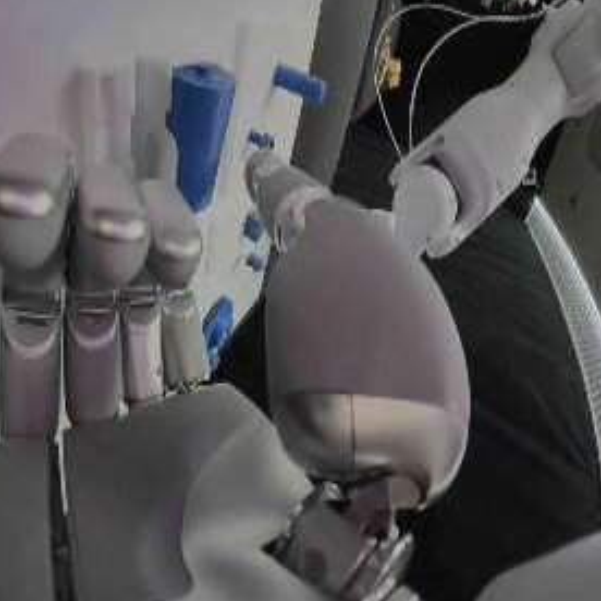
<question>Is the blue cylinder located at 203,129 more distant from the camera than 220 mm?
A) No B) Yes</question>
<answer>A) No</answer>
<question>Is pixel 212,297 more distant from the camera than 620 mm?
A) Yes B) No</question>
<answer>B) No</answer>
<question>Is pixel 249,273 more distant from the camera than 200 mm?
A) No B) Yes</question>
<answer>B) Yes</answer>
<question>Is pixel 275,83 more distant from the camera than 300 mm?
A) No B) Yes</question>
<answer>A) No</answer>
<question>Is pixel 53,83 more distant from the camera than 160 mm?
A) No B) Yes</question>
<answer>A) No</answer>
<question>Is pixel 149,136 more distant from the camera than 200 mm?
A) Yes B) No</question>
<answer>B) No</answer>
